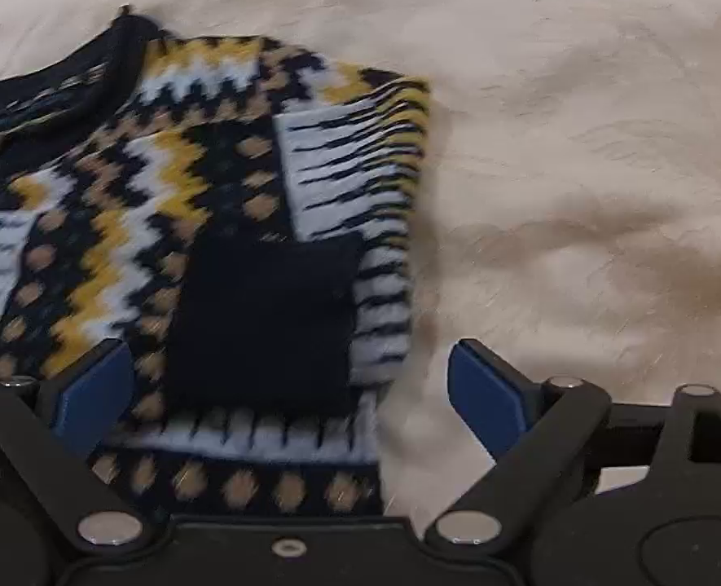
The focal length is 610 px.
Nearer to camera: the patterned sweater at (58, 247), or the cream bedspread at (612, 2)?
the patterned sweater
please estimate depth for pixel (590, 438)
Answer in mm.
82 millimeters
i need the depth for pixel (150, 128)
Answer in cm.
27.0 centimeters
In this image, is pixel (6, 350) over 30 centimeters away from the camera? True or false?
false
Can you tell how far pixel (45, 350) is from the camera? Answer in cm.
21.1 centimeters
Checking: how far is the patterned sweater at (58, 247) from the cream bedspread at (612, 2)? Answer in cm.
29.7 centimeters
